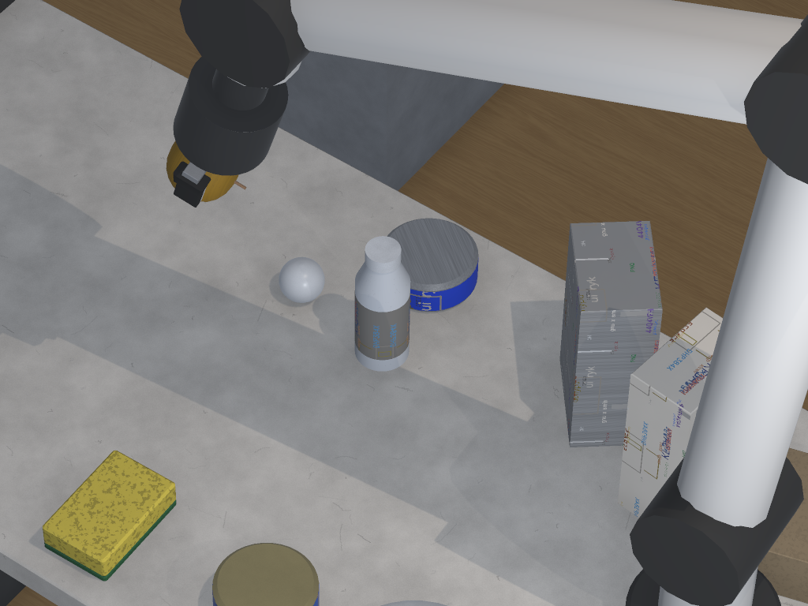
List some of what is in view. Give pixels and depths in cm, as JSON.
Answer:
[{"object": "can", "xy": [437, 263], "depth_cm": 283.0}, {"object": "bottle", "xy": [382, 307], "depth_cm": 273.2}]

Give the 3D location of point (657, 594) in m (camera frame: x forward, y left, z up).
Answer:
(2.602, -0.201, -0.231)

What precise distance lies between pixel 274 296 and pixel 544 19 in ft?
2.314

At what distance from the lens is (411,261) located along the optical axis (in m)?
2.831

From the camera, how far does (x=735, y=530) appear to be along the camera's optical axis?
244.7cm

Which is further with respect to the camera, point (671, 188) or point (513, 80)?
point (671, 188)

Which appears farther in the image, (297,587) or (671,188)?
(671,188)

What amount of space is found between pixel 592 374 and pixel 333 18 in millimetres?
498

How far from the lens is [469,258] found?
283.4cm

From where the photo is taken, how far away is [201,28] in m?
2.357

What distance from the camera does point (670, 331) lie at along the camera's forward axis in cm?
393.9

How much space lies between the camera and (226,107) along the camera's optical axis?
2466mm

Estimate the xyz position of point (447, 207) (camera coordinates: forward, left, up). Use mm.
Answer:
(4068, -54, 119)

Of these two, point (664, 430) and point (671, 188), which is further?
point (671, 188)

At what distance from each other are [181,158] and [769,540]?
1.774ft

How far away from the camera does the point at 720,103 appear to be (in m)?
2.135

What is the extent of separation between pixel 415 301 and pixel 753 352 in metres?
0.589

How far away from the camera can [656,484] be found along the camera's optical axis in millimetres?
2647
